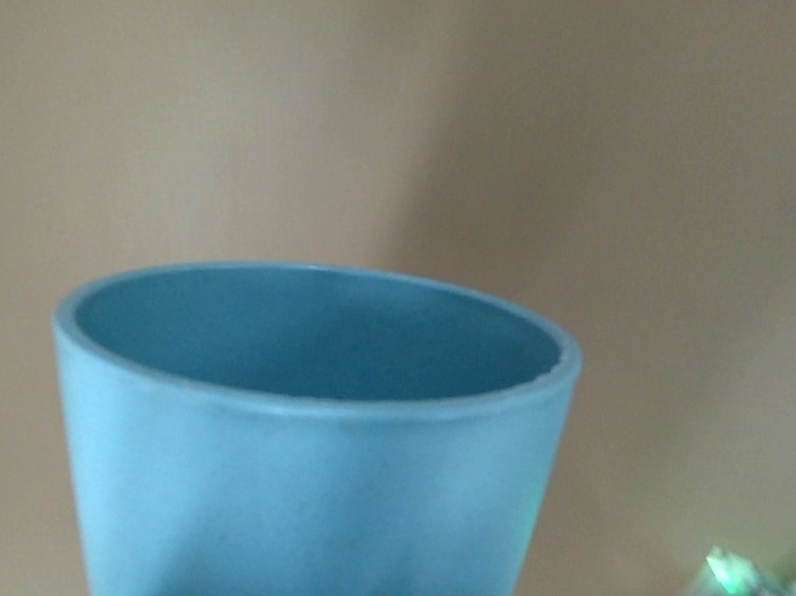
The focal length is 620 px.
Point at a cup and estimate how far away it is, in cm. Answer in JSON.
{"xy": [312, 448], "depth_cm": 7.6}
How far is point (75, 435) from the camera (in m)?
0.093
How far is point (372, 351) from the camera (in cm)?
14.9
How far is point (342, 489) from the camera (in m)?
0.079
